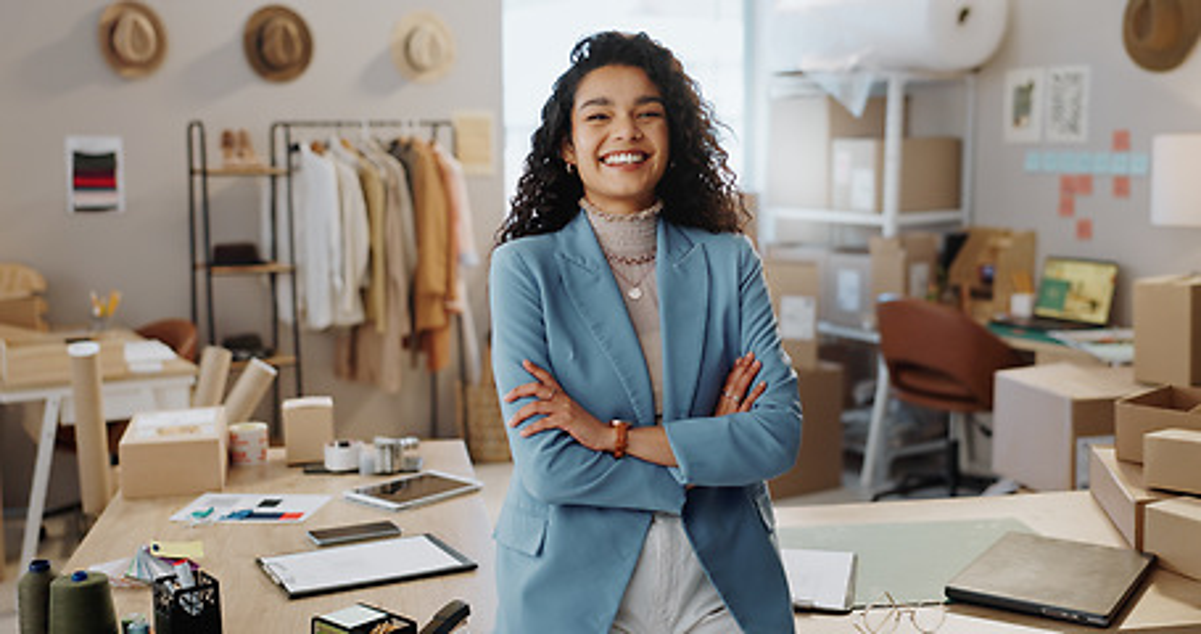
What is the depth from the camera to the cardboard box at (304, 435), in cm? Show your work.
Edge pixels: (308, 396), (308, 465)
Actual span across the view ≈ 16.2 cm
Span in the image = 465 - 396 = 69 px
Focal length ≈ 1300 px
Distance from the camera = focal length × actual span / span in the image = 1300 × 16.2 / 69 = 305.2 cm
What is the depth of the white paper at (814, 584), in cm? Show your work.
Edge pixels: (781, 557), (857, 557)
Actual span across the view ≈ 13.4 cm
Span in the image = 857 - 781 = 76 px
Distance from the camera = focal length × actual span / span in the image = 1300 × 13.4 / 76 = 229.2 cm
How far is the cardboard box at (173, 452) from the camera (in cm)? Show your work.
Edge pixels: (119, 452), (227, 452)
Actual span across the view ≈ 23.2 cm
Span in the image = 227 - 119 = 108 px
Distance from the camera = focal length × actual span / span in the image = 1300 × 23.2 / 108 = 279.3 cm
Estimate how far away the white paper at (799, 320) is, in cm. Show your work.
Edge pixels: (797, 295), (797, 341)
Actual span across the view ≈ 19.5 cm
Span in the image = 341 - 295 = 46 px
Distance from the camera = focal length × actual span / span in the image = 1300 × 19.5 / 46 = 551.1 cm
